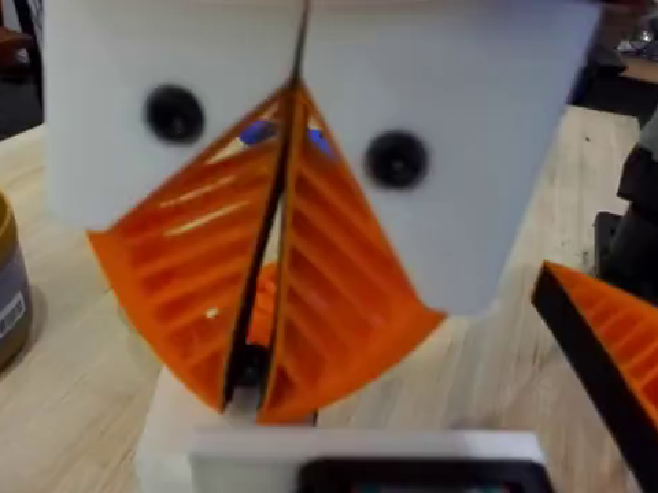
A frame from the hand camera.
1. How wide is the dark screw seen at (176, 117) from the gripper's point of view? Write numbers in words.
Twelve millimetres.
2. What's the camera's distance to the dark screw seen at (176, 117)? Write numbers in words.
One hundred three millimetres.
